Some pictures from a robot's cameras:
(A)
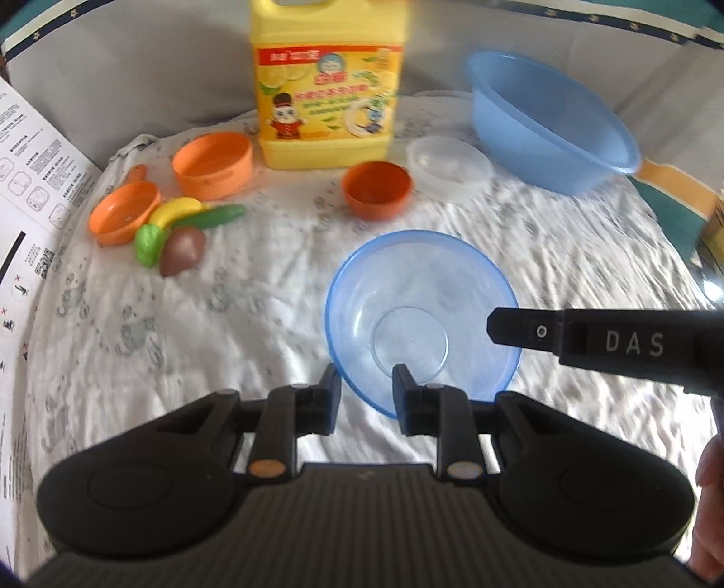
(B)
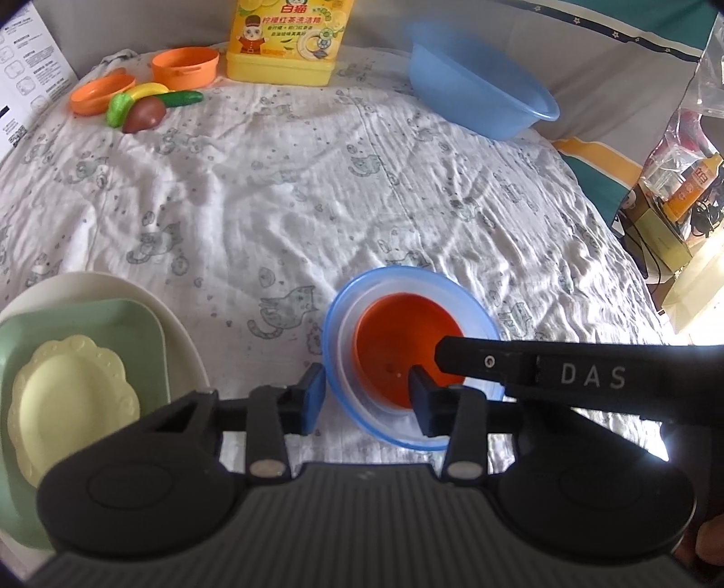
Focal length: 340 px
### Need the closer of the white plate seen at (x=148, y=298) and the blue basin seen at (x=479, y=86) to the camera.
white plate

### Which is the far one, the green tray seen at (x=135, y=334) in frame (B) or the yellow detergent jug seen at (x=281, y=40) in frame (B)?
yellow detergent jug

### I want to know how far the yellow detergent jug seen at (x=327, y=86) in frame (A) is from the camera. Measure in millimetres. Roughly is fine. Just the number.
281

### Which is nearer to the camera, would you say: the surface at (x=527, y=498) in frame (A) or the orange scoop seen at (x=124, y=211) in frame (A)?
surface at (x=527, y=498) in frame (A)

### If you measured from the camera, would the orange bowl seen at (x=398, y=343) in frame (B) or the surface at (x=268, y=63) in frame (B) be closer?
orange bowl seen at (x=398, y=343) in frame (B)

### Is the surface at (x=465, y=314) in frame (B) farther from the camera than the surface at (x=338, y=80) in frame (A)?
no

